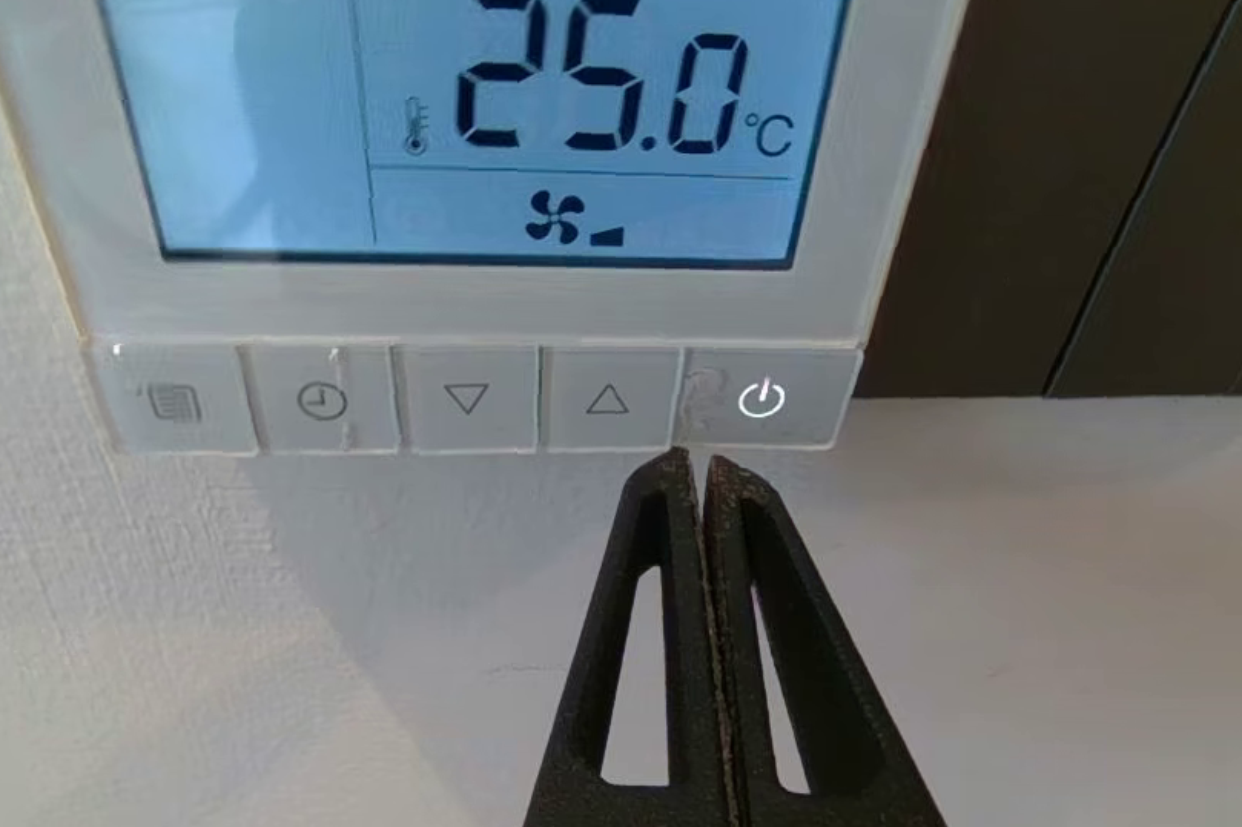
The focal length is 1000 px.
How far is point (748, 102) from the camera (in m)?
0.093
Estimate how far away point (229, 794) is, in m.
0.180
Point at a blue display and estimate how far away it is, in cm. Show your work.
Location: (407, 108)
Endpoints: (128, 110), (823, 110)
Apparent size = 823 − 128 = 695 px
True size ≈ 6.3 cm
Depth = focal length × true size / apparent size = 1000 × 6.3 / 695 = 9.1 cm
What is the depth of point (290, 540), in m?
0.145
